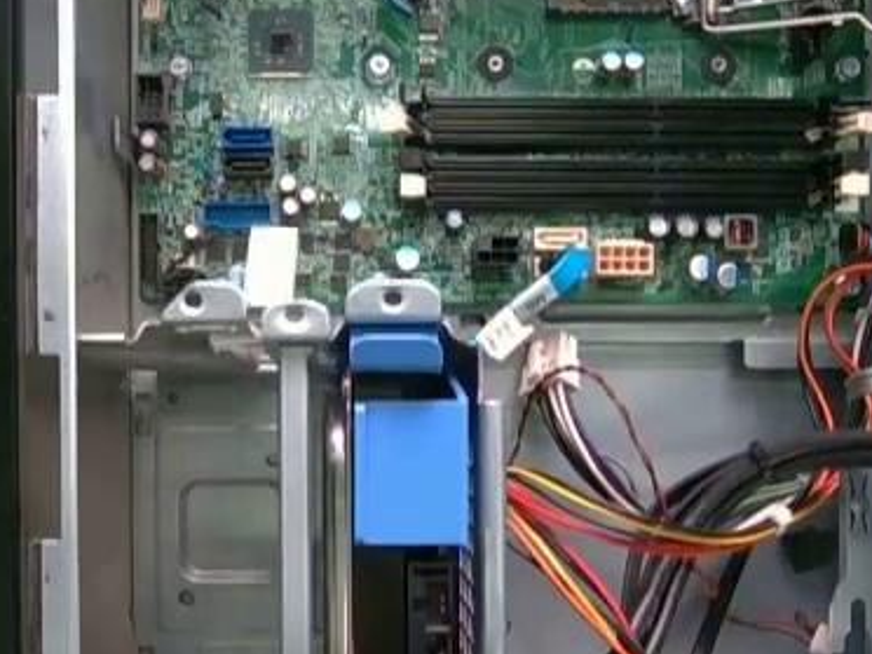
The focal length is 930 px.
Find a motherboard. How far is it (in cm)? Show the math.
Position in the image: (425, 50)
Edges: (139, 71), (868, 71)
Size in pixels = 868 - 139 = 729 px
Actual size ~ 24.6 cm
Depth = focal length * actual size / size in pixels = 930 * 24.6 / 729 = 31.4 cm
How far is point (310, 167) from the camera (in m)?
0.310
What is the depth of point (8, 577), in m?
0.154
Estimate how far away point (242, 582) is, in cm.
32.6
